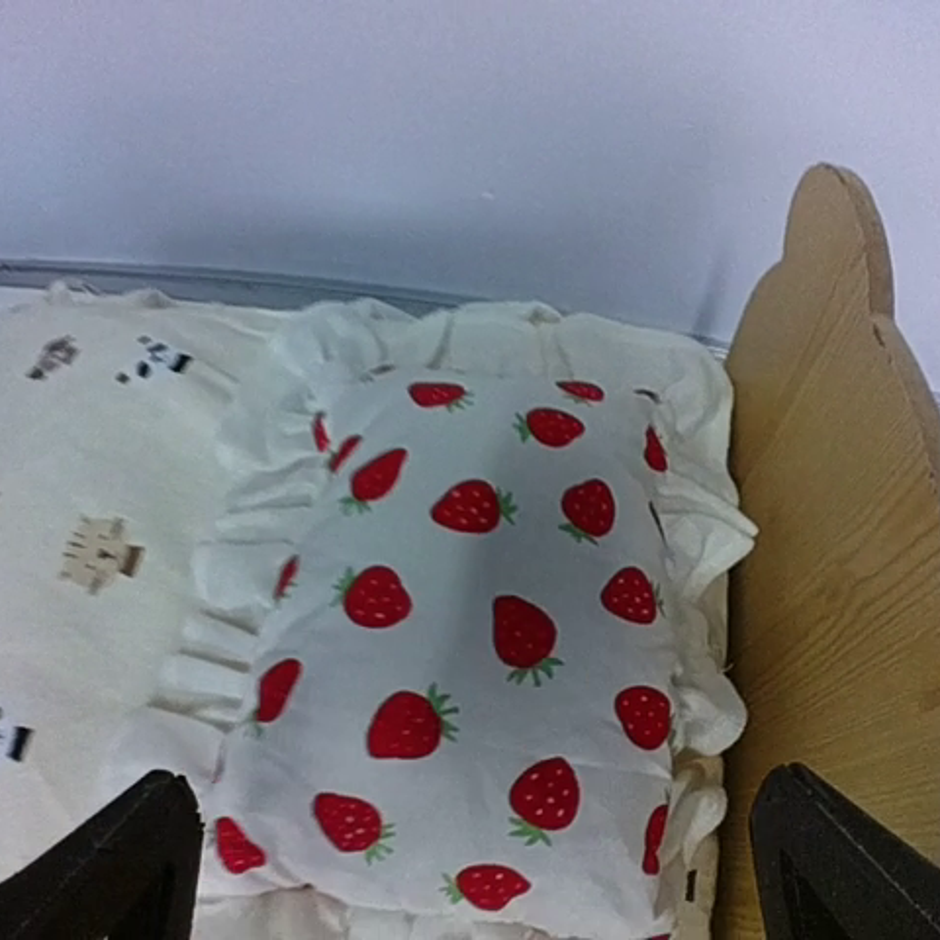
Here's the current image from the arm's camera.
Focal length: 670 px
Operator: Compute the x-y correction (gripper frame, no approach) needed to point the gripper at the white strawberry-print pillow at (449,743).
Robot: left 0.6 cm and down 3.0 cm
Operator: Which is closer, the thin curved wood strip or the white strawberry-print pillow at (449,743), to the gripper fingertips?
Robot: white strawberry-print pillow
